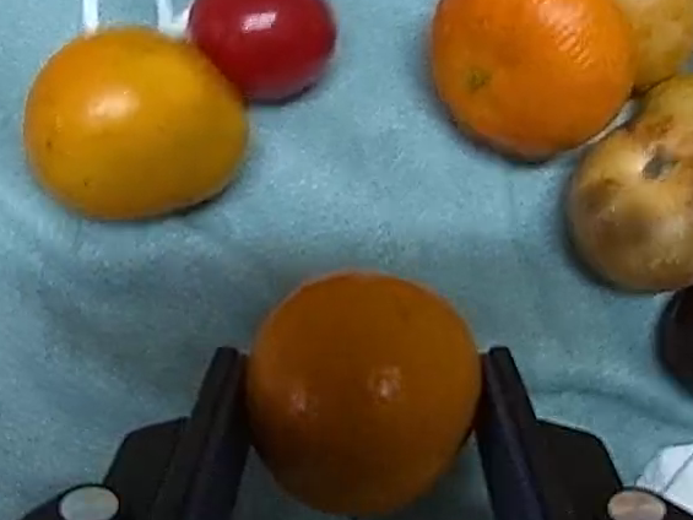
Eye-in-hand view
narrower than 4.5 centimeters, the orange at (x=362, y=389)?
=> yes
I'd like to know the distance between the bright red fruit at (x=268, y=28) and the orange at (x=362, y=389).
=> 7.7 centimeters
